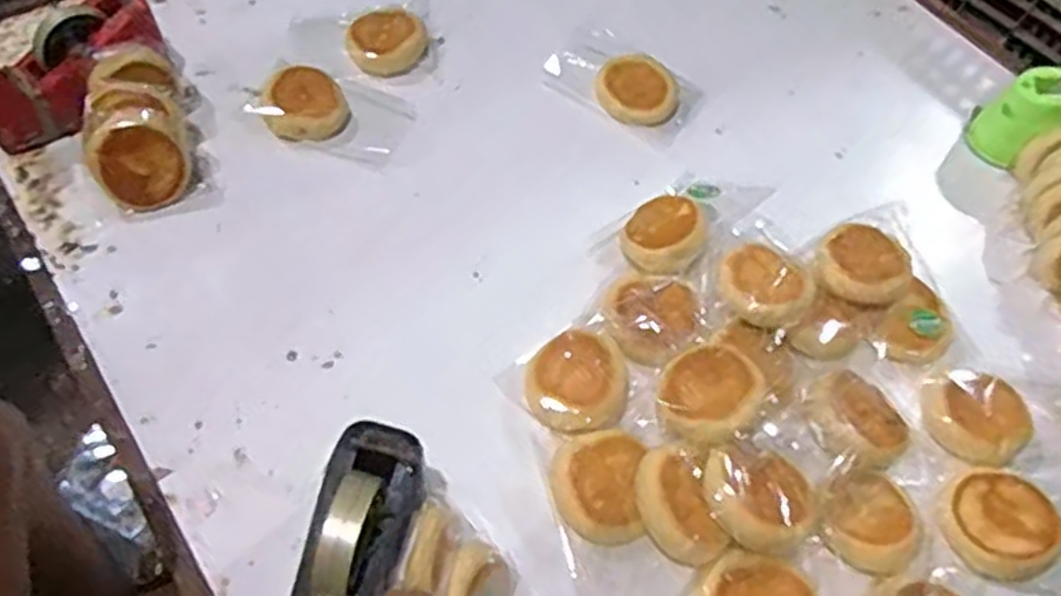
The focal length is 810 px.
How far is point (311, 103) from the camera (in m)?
0.944
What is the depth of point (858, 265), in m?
0.825
